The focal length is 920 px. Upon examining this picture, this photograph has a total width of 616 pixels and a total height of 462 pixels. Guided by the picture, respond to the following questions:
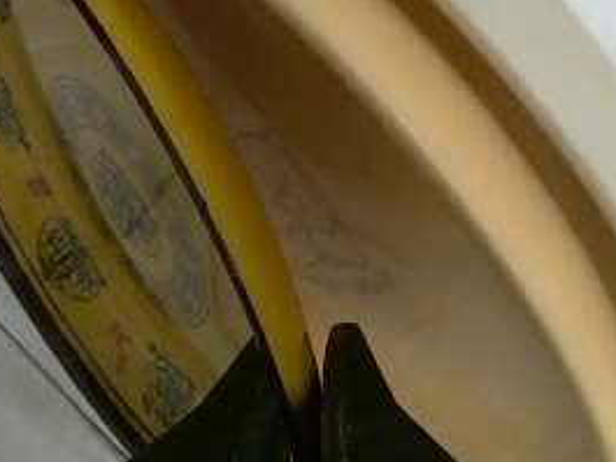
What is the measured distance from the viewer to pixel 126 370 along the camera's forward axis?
22.6cm

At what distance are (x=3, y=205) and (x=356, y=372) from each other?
13.7 centimetres

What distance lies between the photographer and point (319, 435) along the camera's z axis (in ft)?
0.319

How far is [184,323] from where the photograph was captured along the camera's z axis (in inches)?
7.99

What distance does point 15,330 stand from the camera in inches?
11.28

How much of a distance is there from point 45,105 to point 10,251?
4.7 cm

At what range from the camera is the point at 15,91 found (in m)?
0.205

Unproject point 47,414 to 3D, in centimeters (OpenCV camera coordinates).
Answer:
(-7.9, 5.6, 28.4)

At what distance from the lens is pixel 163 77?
11.6cm

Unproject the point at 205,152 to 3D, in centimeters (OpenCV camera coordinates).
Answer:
(-1.3, -1.0, 11.7)

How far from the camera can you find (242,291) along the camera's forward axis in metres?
0.120

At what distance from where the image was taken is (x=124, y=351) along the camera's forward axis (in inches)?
8.88

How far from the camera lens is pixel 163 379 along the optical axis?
21.7cm

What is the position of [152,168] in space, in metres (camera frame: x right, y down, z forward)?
(-0.030, -0.012, 0.180)
